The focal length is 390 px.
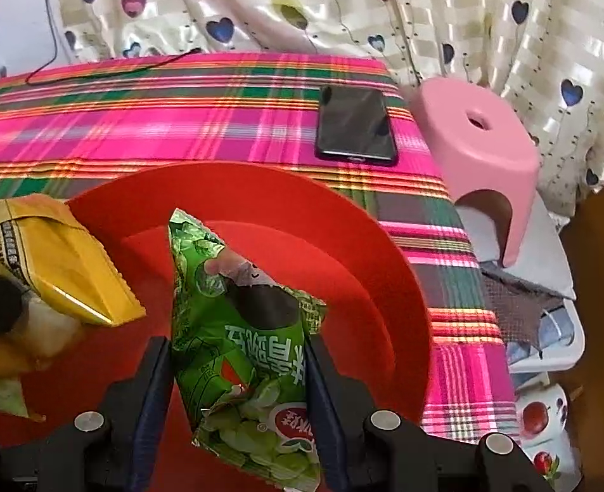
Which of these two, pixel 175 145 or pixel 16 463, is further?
pixel 175 145

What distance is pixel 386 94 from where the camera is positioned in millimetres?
456

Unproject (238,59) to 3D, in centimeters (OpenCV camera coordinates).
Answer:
(-8.7, -27.9, 53.3)

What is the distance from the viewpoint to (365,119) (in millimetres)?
384

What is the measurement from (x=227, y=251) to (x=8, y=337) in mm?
74

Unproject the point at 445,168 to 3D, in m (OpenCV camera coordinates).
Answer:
(0.200, -0.104, 0.507)

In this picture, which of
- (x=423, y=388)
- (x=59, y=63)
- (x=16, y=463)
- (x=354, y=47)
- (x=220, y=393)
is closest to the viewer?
(x=16, y=463)

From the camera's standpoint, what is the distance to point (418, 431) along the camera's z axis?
77 mm

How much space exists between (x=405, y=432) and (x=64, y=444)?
7.3 centimetres

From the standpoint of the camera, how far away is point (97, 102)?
0.42m

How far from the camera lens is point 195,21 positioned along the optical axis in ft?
1.98

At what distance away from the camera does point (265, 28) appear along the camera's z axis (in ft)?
1.86

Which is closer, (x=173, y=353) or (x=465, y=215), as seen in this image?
(x=173, y=353)

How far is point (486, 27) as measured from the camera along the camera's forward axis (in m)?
0.58

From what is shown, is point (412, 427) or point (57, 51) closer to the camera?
point (412, 427)

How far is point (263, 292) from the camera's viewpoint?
0.353ft

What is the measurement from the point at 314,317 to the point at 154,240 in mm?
157

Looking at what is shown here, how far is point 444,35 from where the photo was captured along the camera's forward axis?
601 millimetres

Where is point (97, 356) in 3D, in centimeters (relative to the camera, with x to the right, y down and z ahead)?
(-10.8, 6.0, 18.2)

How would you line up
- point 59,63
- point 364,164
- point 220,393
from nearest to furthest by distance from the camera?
point 220,393 → point 364,164 → point 59,63

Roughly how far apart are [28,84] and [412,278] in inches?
26.05

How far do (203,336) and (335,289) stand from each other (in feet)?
0.42

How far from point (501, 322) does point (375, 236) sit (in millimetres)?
434
